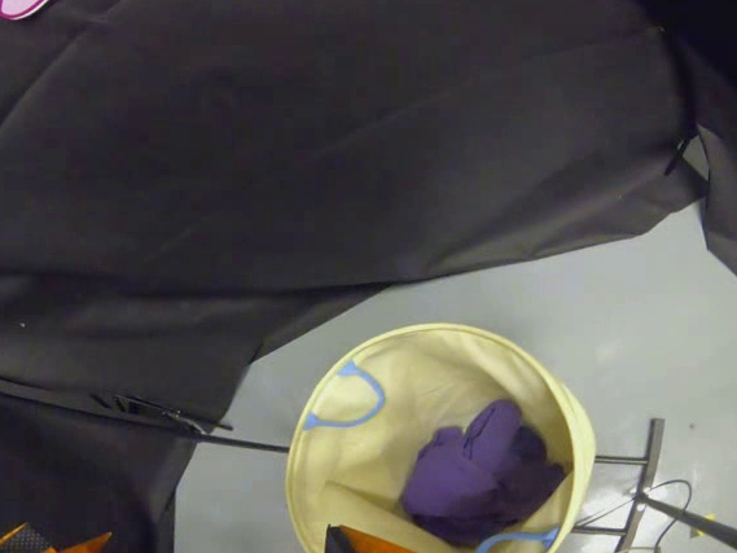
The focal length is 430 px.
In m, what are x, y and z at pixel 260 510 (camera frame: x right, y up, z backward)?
(-0.231, -0.668, -0.865)

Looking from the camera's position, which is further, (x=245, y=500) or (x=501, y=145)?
(x=245, y=500)

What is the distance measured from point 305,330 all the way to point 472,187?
0.70m

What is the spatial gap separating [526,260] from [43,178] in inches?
37.26

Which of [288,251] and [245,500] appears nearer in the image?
[288,251]

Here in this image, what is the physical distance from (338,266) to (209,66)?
1.651 ft

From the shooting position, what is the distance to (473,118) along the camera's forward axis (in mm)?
557

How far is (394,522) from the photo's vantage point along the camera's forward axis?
509mm

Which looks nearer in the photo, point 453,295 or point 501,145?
point 501,145

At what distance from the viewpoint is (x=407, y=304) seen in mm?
1053

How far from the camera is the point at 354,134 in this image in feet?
1.81

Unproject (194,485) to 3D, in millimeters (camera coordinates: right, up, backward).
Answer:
(-497, -727, -1034)

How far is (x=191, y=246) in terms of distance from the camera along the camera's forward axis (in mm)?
653

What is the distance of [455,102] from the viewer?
1.736 feet

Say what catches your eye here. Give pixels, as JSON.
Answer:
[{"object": "pale grey floor", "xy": [626, 320]}, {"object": "dark rail", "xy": [4, 387]}]

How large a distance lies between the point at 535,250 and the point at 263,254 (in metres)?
0.59

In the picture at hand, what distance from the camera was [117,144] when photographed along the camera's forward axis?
44.1 centimetres

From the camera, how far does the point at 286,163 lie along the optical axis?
56.8cm
